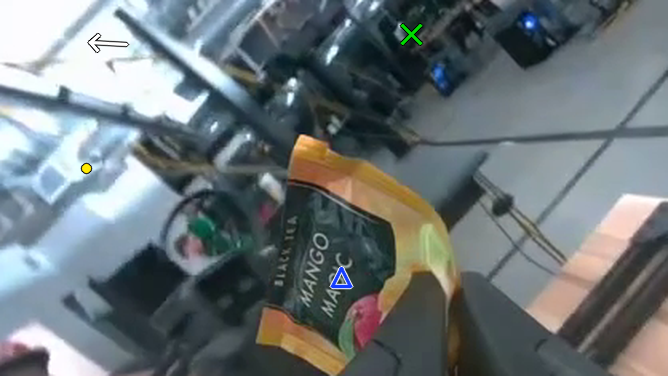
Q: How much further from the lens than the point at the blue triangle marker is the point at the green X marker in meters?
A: 5.06
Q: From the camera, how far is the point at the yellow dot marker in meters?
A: 4.86
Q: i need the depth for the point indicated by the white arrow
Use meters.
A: 3.86
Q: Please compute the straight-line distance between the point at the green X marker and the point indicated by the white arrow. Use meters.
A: 2.86
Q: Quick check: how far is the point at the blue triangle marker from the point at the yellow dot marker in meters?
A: 5.21
